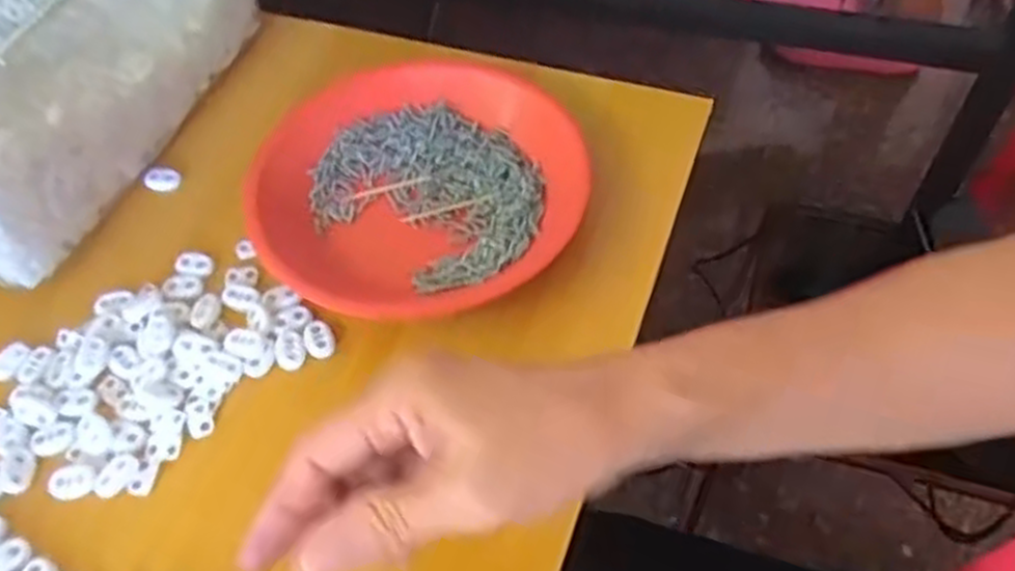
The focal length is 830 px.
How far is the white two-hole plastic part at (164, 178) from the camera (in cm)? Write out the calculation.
Edge pixels: (142, 179), (182, 179)
Real size ≈ 2.6 cm
Size in pixels = 182 − 142 = 40 px
Depth = focal length × real size / size in pixels = 830 × 2.6 / 40 = 54.0 cm
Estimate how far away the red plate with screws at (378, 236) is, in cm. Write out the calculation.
Edge pixels: (243, 190), (590, 190)
Real size ≈ 20.8 cm
Size in pixels = 590 − 243 = 347 px
Depth = focal length × real size / size in pixels = 830 × 20.8 / 347 = 49.8 cm
